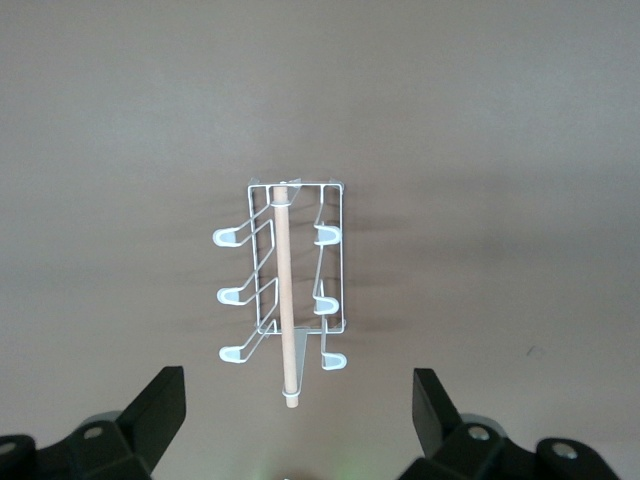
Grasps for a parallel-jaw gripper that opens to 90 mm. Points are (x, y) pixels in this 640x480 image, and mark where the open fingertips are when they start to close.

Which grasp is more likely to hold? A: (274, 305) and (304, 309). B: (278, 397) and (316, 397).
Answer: A

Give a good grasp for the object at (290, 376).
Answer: [[274, 301], [304, 298]]

